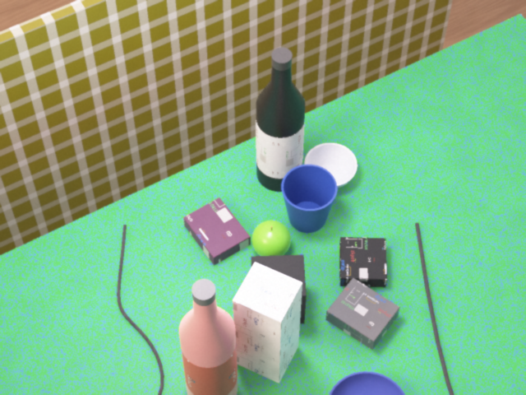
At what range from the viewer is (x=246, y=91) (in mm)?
2174

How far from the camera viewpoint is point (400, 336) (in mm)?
1726

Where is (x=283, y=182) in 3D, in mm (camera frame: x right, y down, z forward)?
(33, -24, 1776)

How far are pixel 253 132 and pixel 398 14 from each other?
1.224ft

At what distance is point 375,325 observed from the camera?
1702 millimetres

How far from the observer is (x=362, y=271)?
5.766ft

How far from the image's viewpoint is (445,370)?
1.69 m

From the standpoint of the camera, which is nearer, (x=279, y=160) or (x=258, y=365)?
(x=258, y=365)

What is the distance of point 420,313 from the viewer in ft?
5.74

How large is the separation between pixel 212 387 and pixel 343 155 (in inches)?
19.48

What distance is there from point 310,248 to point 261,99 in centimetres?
26.1

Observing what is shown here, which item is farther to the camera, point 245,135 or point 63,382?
point 245,135

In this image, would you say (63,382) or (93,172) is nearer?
(63,382)

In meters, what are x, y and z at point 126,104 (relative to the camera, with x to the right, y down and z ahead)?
(-0.242, -0.166, 2.009)

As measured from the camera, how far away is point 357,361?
5.587ft

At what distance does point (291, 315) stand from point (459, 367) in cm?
30.1

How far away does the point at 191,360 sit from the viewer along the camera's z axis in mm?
1532
